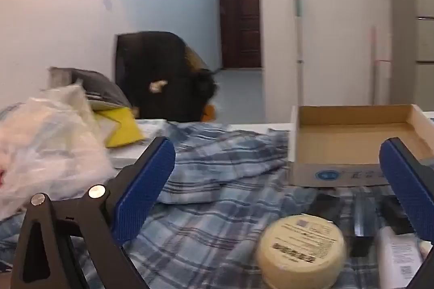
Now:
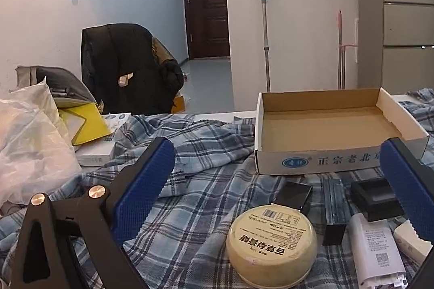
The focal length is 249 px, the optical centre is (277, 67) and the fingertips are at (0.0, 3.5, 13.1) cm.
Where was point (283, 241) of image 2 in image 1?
[314, 250]
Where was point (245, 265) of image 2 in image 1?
[275, 272]
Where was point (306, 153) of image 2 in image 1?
[338, 167]
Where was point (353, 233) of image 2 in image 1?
[380, 245]
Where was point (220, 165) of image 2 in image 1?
[253, 175]
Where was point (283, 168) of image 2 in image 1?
[315, 180]
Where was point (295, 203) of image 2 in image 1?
[327, 214]
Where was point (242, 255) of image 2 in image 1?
[273, 262]
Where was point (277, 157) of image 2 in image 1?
[310, 169]
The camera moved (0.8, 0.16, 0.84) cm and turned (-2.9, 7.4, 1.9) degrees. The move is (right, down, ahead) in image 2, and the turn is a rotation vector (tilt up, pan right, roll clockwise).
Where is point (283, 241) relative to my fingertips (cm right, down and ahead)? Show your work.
In image 1: (314, 250)
Lens distortion: too large to triangulate
Depth ≈ 15.0 cm
Right of the camera ≈ 0.5 cm
Down from the camera ≈ 12.8 cm
From the fingertips = (right, down, depth) - fingertips = (0.5, 12.8, 15.0) - (0.0, 3.5, 13.1) = (0.5, 9.3, 1.9) cm
Between the fingers? no
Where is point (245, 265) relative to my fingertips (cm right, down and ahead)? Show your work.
In image 1: (275, 272)
Lens distortion: too large to triangulate
Depth ≈ 13.3 cm
Right of the camera ≈ -2.3 cm
Down from the camera ≈ 14.0 cm
From the fingertips = (right, down, depth) - fingertips = (-2.3, 14.0, 13.3) - (0.0, 3.5, 13.1) = (-2.3, 10.5, 0.2) cm
Between the fingers? no
